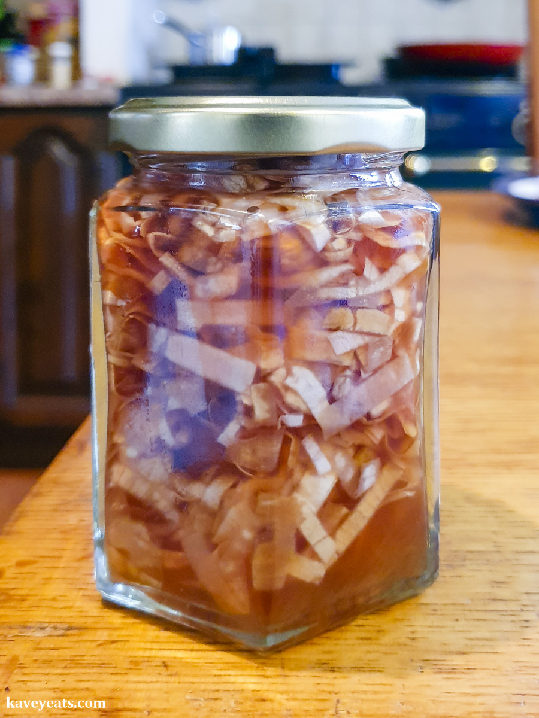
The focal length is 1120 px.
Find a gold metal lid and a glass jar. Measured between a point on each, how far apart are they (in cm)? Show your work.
Gold metal lid: at (267, 125), depth ≈ 22.2 cm
Glass jar: at (263, 365), depth ≈ 22.9 cm
Difference across the image ≈ 4.7 cm
Depth difference = 22.9 − 22.2 = 0.7 cm
Straight-line distance = √(difference across the image² + depth difference²) = √(4.7² + 0.7²) = 4.8 cm
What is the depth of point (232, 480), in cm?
23.6
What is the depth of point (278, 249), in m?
0.23
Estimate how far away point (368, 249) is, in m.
0.24
